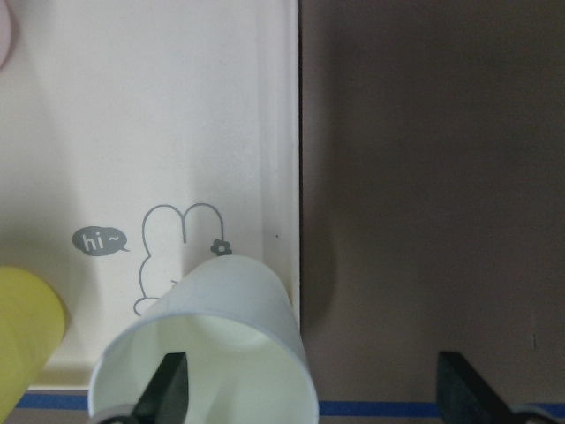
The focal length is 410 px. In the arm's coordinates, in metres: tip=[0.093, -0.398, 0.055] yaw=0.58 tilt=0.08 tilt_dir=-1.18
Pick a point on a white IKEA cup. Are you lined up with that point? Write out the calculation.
White IKEA cup: pixel (226, 315)
Going straight down, the gripper lands at: (316, 360)
Error right in the picture: about -0.032 m
Error up in the picture: about 0.028 m
Picture right, in the arm's axes = (cos(yaw), sin(yaw)) = (cos(0.58), sin(0.58)) = (0.836, 0.548)
Picture up, in the arm's axes = (-sin(yaw), cos(yaw)) = (-0.548, 0.836)
Move = error right * picture right + error up * picture up = -0.032 * (0.836, 0.548) + 0.028 * (-0.548, 0.836) = (-0.042, 0.006) m
New position = tip + move = (0.093, -0.398) + (-0.042, 0.006) = (0.051, -0.392) m
Length of the move = sqrt((-0.042)^2 + 0.006^2) = 0.042 m
Lined up (within 0.02 m)? 0.042 >= 0.02, so no
